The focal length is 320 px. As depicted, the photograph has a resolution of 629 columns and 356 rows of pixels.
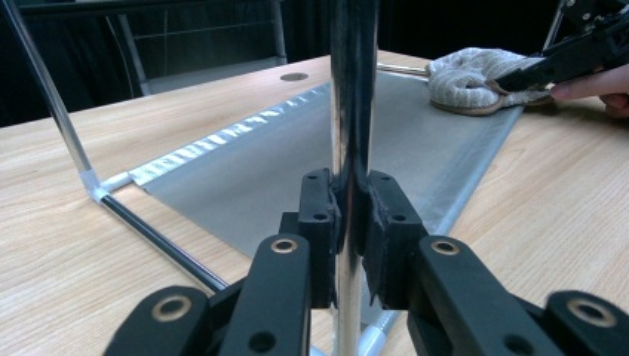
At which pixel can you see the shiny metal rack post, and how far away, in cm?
[349, 111], 7.9 cm

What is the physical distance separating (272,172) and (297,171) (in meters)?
0.02

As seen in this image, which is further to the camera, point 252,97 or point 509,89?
point 252,97

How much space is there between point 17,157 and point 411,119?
44.7 cm

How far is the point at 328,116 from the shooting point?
1.343 ft

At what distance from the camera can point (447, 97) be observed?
39.7cm

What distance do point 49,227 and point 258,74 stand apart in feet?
1.39

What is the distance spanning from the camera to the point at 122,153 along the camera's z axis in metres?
0.35

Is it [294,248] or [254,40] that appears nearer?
[294,248]

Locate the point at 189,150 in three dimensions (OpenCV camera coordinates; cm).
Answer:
(-13.5, -2.9, 34.6)

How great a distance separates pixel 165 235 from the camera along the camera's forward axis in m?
0.23

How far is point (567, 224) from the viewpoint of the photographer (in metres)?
0.23

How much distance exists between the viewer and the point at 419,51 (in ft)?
4.74

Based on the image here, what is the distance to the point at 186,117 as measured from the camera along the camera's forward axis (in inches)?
16.83

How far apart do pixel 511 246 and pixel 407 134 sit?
17.5 centimetres

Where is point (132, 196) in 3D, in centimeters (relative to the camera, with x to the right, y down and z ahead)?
(-15.7, 1.6, 27.8)

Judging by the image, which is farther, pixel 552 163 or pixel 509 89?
pixel 509 89

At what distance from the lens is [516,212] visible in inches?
9.33
